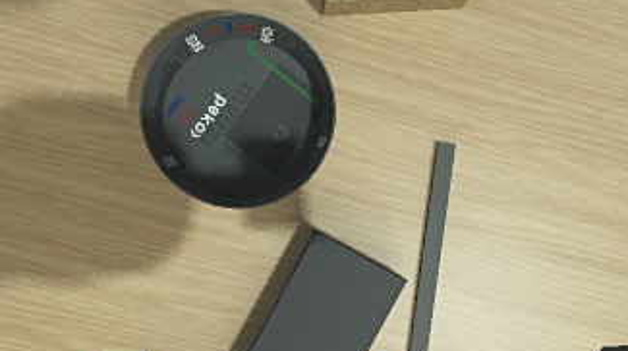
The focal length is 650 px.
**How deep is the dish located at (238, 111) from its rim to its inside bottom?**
2.8 cm

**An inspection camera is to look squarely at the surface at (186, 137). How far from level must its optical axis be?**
90 degrees

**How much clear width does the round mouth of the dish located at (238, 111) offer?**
8.8 cm

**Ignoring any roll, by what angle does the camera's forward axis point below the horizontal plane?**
87 degrees

